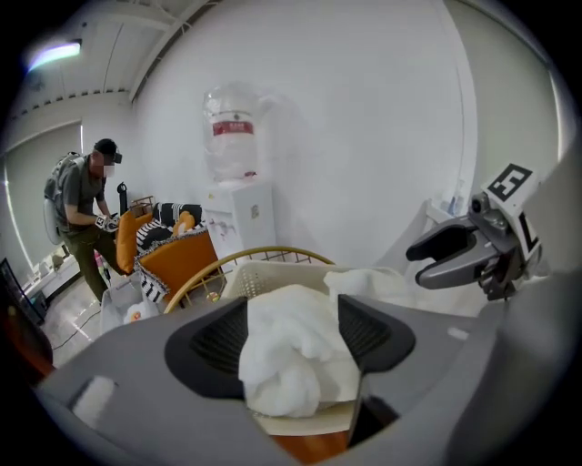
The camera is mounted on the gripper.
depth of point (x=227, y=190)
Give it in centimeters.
50.7
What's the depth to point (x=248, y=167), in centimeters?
60.5
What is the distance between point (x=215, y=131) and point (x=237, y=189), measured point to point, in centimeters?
27.5
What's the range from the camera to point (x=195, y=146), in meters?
0.858
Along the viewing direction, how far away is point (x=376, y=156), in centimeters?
48.3
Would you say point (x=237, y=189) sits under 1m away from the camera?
Yes
